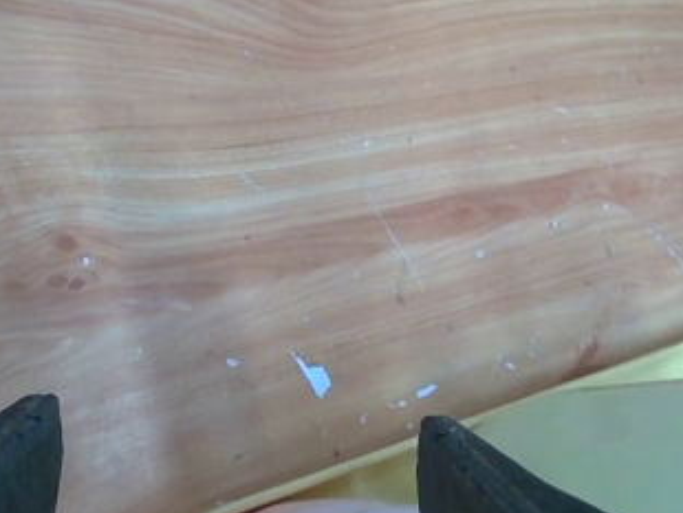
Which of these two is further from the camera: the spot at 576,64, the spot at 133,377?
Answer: the spot at 576,64
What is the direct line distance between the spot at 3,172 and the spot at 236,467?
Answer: around 4.1 in
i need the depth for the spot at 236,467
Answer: around 9.5 in
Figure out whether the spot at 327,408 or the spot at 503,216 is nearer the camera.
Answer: the spot at 327,408
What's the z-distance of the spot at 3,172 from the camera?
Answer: around 8.7 in
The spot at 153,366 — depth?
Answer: around 9.2 in
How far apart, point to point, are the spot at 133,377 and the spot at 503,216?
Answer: around 5.9 in
